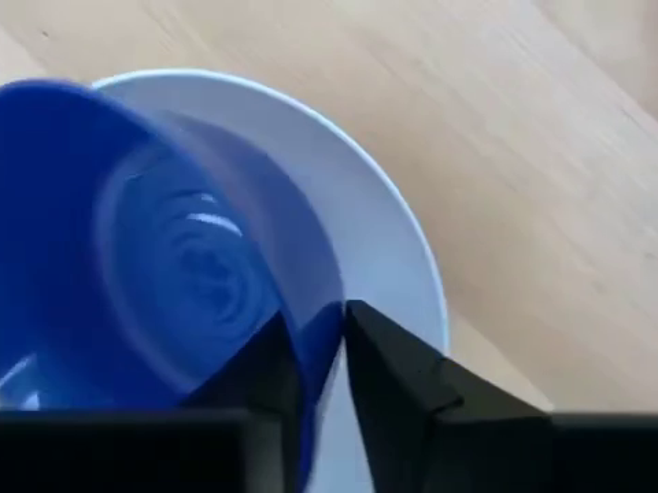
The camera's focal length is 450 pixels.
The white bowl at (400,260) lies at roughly 18 cm from the camera.
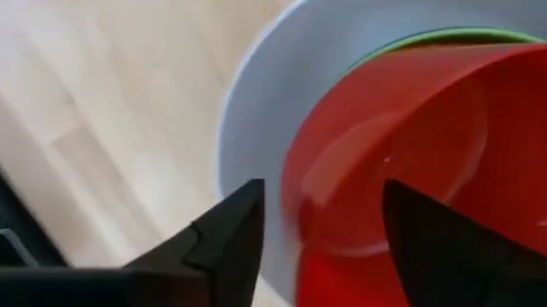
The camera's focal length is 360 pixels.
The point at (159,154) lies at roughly 22 cm from the camera.
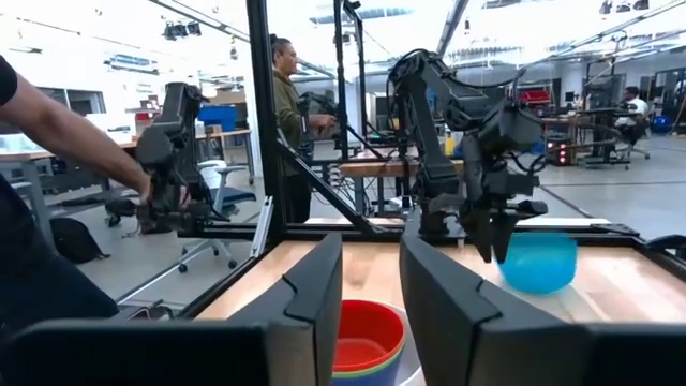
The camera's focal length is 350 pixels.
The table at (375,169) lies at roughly 195 cm from the camera.
